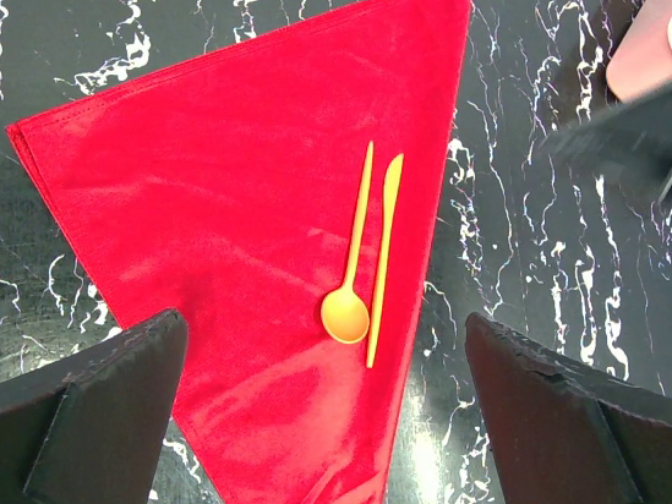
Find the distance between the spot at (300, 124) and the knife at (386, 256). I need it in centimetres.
Close to 13.2 cm.
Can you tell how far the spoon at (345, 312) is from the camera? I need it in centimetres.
I'd say 38.0 cm.
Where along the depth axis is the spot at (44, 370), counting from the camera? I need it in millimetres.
91 mm from the camera.
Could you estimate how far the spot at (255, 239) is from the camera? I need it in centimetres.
36.9 cm from the camera.
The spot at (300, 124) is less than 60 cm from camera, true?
yes
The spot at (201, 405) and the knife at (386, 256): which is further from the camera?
That's the knife at (386, 256).
